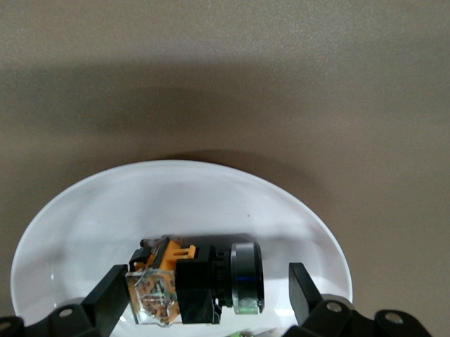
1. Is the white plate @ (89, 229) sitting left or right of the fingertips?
Easy: left.
